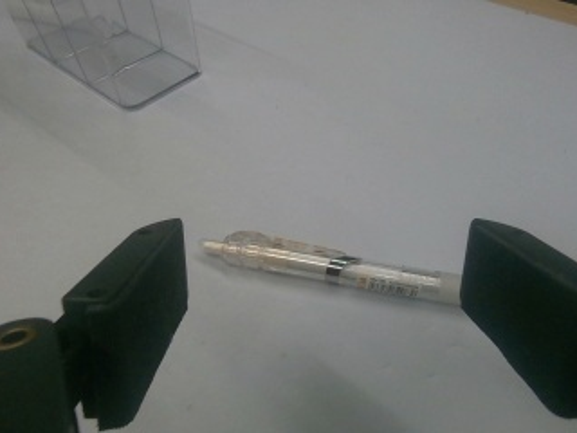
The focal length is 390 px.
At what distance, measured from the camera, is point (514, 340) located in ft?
0.259

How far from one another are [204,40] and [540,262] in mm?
273

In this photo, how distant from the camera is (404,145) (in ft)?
0.699

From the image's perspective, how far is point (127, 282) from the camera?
6.7 cm

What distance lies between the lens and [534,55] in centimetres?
27.6

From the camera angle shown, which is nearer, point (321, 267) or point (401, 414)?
point (401, 414)

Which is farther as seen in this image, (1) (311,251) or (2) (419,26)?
(2) (419,26)

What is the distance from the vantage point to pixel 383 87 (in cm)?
24.9

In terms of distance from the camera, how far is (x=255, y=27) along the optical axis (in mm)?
297

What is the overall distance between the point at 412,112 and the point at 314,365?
0.526ft

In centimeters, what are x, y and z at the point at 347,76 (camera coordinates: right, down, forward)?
(3.8, -9.1, 25.6)

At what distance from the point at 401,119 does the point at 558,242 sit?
0.334 ft

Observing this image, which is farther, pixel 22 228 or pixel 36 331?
pixel 22 228

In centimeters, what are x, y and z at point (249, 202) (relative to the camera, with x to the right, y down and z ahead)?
(-1.8, -0.6, 18.6)

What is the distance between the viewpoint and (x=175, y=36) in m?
0.249

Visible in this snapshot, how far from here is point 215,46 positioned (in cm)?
27.9

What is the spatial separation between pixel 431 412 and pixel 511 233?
0.075m

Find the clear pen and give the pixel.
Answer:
(323, 264)
